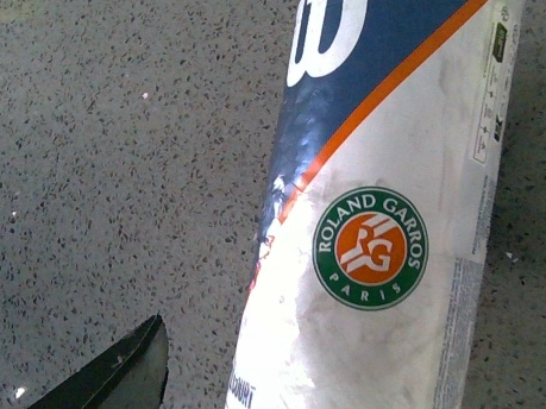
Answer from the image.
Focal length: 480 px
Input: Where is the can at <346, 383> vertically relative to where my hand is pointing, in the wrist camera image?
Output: I'd say 1.5 centimetres down.
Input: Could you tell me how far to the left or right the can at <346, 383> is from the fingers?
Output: Approximately 0.1 centimetres left.
